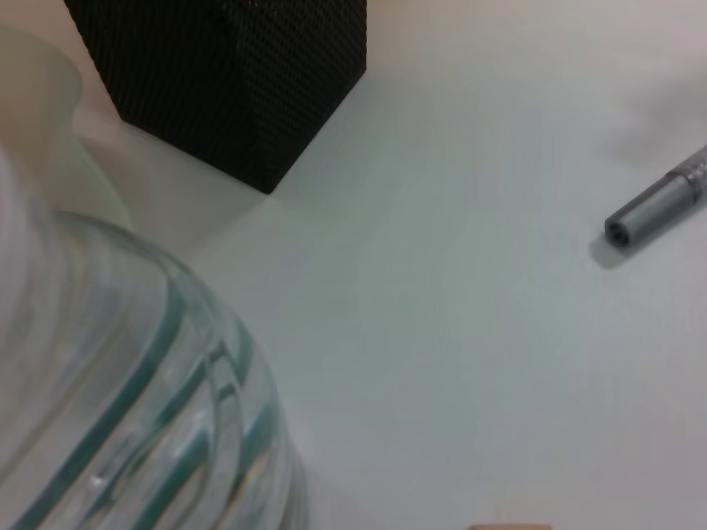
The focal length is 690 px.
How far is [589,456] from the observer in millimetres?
207

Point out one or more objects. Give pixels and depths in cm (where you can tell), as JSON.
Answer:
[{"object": "bottle", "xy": [113, 401]}, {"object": "pen holder", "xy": [232, 74], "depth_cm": 19.8}]

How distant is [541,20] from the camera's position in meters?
0.288

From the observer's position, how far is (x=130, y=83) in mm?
234

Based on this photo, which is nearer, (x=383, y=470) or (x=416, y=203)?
(x=383, y=470)

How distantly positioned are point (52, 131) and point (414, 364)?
13.5 cm

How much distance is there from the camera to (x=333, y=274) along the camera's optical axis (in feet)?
0.773

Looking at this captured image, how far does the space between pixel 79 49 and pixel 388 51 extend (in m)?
0.127

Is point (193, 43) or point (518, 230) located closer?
point (193, 43)

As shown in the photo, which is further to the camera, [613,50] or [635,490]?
[613,50]

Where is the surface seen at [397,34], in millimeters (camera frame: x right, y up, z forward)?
(18, 95, 286)

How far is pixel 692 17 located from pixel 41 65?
250mm

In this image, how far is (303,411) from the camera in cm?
21.4

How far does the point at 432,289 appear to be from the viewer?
0.233m

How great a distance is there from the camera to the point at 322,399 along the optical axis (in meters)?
0.216

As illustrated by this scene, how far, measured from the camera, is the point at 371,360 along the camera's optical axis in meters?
0.221

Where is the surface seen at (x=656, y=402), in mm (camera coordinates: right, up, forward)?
(92, -42, 214)

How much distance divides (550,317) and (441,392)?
0.146ft
